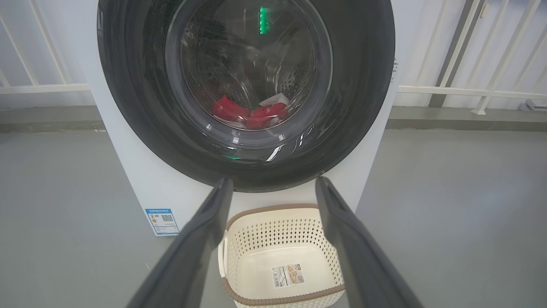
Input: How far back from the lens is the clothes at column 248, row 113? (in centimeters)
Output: About 52.7 centimeters
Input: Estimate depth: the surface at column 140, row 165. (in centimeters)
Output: About 48.1 centimeters
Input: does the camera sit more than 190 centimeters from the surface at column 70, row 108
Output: Nope
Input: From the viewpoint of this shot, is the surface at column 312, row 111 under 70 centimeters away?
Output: Yep
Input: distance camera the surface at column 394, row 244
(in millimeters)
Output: About 620 millimeters
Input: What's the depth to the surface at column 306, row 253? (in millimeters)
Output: About 594 millimeters
